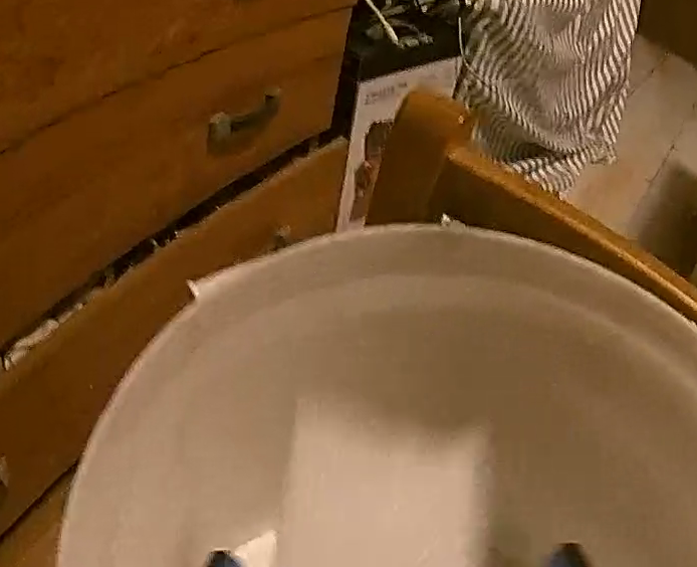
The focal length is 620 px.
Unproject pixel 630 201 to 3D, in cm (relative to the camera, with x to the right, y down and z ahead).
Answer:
(60.0, -20.0, 124.4)

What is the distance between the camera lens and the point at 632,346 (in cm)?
21.3

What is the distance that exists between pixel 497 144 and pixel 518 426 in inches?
33.33

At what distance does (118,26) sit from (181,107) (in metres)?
0.120

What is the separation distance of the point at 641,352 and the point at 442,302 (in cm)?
7.7

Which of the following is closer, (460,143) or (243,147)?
(460,143)

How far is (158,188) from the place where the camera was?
0.562 meters

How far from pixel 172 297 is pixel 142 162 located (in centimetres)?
17.0

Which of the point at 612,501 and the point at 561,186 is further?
the point at 561,186

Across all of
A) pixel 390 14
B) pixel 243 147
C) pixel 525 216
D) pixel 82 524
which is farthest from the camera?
pixel 390 14

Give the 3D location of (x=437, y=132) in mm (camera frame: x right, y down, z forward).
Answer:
(38, -68, 270)

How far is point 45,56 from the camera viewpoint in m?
0.374

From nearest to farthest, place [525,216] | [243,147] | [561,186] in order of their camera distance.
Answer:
[525,216] < [243,147] < [561,186]

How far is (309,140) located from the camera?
0.757 meters

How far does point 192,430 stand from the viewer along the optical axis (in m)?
0.182

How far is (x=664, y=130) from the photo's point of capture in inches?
61.80

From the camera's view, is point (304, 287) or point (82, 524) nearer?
point (82, 524)

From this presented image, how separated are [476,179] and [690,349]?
0.395ft

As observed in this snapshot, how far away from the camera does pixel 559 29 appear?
0.967 m

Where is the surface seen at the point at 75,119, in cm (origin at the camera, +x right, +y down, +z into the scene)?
(-20.7, -13.4, 43.2)

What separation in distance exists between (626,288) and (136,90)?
411 millimetres

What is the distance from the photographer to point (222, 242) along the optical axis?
2.203ft

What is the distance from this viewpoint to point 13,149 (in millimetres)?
393
